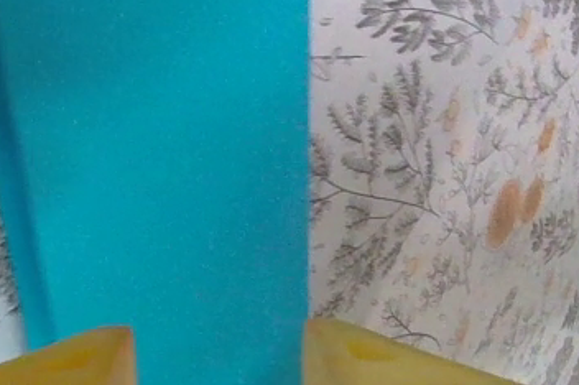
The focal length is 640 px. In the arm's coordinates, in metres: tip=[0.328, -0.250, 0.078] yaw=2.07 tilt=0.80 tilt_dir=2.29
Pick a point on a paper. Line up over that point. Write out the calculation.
Paper: pixel (153, 185)
Going straight down, the gripper lands at: (44, 245)
Error right in the picture ~ 0.028 m
Error up in the picture ~ 0.004 m
Picture right, in the arm's axes = (cos(yaw), sin(yaw)) = (cos(2.07), sin(2.07)) = (-0.479, 0.878)
Picture up, in the arm's axes = (-sin(yaw), cos(yaw)) = (-0.878, -0.479)
Move = error right * picture right + error up * picture up = 0.028 * (-0.479, 0.878) + 0.004 * (-0.878, -0.479) = (-0.017, 0.023) m
Target = tip + move = (0.328, -0.250) + (-0.017, 0.023) = (0.311, -0.227) m
Length of the move = sqrt((-0.017)**2 + 0.023**2) = 0.029 m
Lined up to begin with (within 0.02 m)? 0.029 >= 0.02, so no
